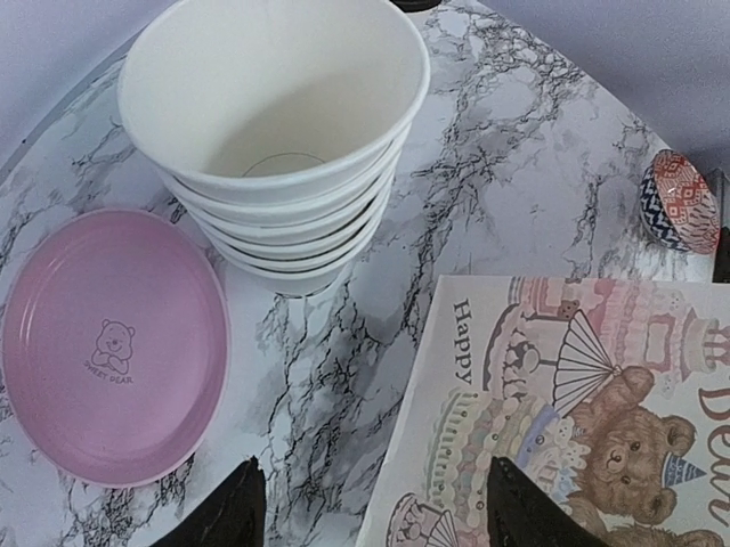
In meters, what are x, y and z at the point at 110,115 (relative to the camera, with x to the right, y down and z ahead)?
(-0.249, -0.157, 0.284)

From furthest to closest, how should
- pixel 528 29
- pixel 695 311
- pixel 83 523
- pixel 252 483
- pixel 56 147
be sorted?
pixel 528 29 → pixel 56 147 → pixel 83 523 → pixel 695 311 → pixel 252 483

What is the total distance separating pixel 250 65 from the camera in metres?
0.124

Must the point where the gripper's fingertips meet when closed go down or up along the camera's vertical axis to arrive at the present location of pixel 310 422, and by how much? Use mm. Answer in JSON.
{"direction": "down", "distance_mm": 44}

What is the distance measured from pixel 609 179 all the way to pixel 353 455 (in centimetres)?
36.8

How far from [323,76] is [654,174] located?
1.104 feet

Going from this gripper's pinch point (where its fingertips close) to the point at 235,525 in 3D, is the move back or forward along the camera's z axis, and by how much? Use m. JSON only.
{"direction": "back", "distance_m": 0.021}

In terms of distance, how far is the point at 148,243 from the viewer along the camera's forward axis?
0.818 ft

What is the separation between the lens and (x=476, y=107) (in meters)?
0.342

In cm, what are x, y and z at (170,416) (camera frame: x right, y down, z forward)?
(-14.0, 9.4, 23.2)

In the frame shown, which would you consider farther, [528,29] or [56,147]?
[528,29]

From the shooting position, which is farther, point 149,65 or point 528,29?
point 528,29

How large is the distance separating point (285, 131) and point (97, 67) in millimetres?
327

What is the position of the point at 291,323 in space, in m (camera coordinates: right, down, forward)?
(-0.057, 0.030, 0.267)

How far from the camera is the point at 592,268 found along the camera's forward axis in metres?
0.319

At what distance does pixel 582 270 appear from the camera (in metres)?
0.316

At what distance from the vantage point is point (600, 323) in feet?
0.466

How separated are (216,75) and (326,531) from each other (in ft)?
0.913

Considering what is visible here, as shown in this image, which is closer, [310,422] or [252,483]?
[252,483]

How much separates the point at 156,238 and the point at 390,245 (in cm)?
17.5

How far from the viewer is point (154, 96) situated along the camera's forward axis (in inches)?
3.63

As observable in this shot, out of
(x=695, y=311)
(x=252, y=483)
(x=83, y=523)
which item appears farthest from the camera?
(x=83, y=523)

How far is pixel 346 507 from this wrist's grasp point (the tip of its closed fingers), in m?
0.183

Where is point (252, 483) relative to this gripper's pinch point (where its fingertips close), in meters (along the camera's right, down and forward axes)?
(-0.031, -0.002, -0.008)

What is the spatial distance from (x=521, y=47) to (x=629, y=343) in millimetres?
406

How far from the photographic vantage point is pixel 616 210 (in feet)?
1.121

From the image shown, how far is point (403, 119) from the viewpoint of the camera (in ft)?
0.288
